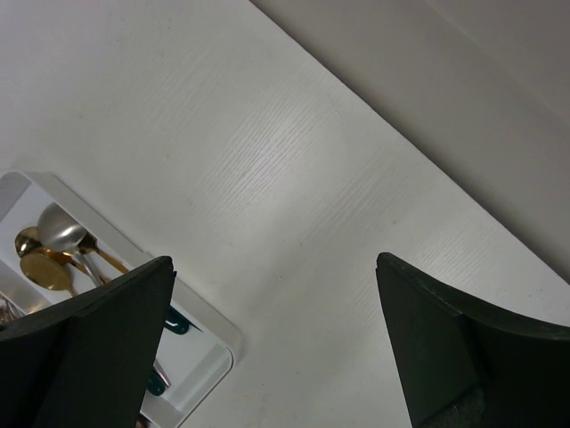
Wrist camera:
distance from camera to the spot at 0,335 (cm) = 7.0
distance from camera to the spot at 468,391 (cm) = 7.4
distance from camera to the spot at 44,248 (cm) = 32.7
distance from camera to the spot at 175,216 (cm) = 33.9
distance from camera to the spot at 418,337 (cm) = 10.2
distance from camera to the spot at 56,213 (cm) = 32.6
